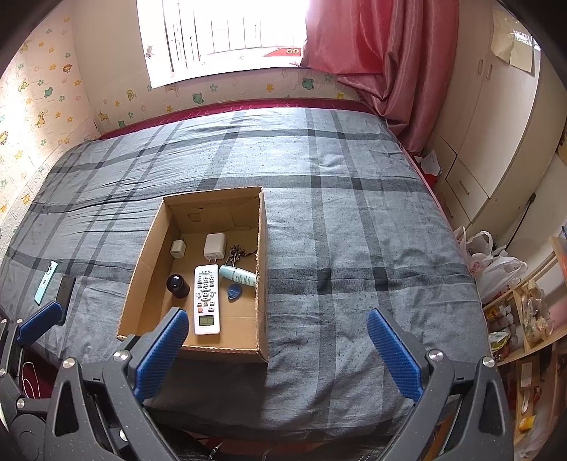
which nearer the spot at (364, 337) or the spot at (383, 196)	the spot at (364, 337)
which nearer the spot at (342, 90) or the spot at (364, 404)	the spot at (364, 404)
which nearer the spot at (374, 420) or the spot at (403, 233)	the spot at (374, 420)
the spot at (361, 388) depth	27.6 cm
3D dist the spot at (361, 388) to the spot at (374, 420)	6.7 cm
